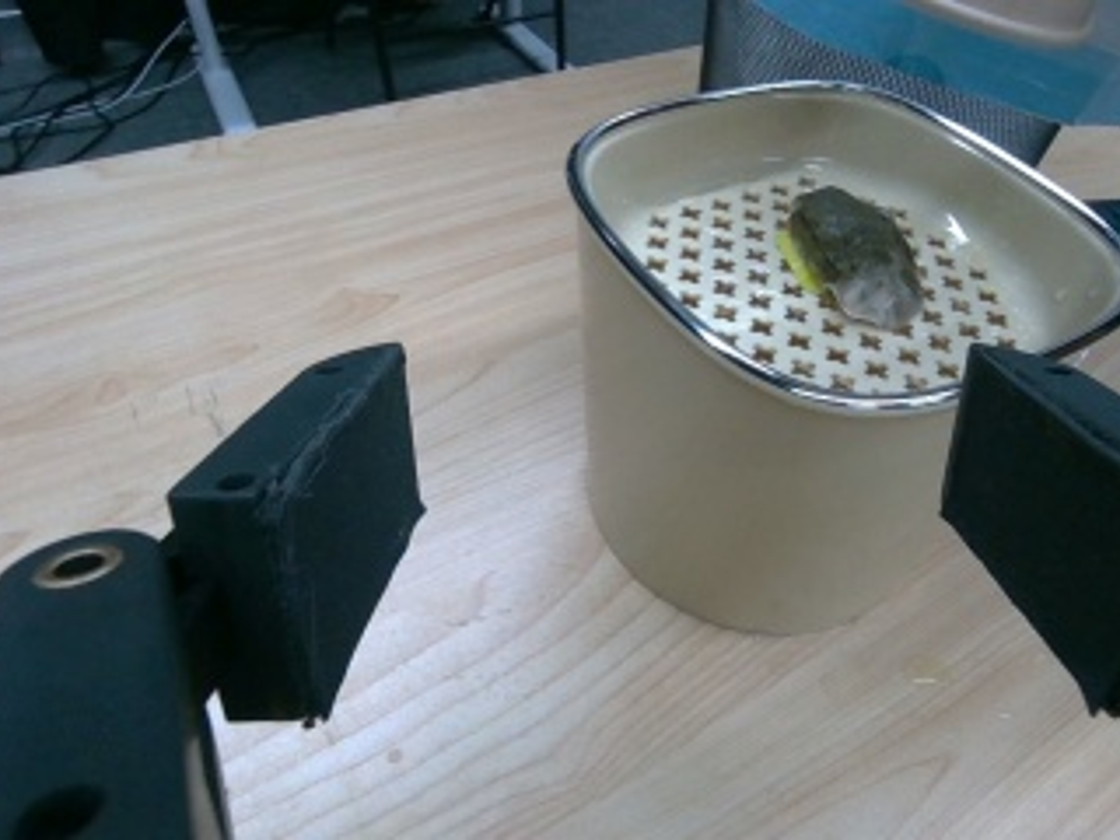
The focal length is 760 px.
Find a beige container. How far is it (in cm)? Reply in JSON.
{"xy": [768, 411], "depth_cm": 17.5}
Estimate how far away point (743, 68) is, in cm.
37.5
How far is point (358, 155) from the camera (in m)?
0.44
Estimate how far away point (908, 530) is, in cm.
22.3
